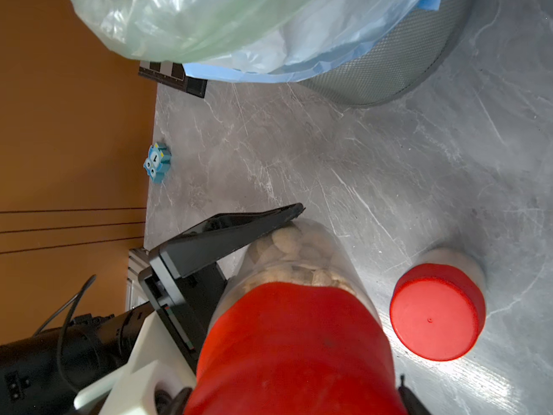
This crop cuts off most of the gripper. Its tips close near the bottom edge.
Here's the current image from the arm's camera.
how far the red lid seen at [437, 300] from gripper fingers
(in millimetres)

Roughly 167 mm.

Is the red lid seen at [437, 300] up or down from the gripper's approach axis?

Down.

